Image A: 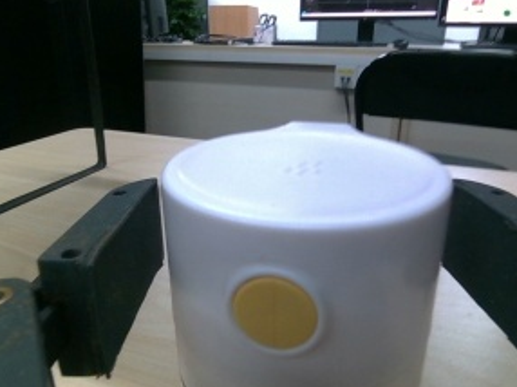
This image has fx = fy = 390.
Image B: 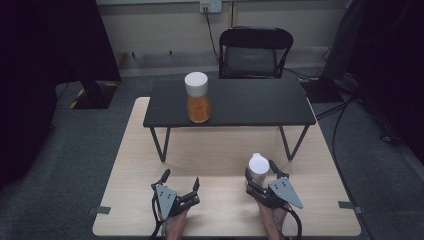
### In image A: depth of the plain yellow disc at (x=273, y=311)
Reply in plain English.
The camera is separated from the plain yellow disc at (x=273, y=311) by 6cm.

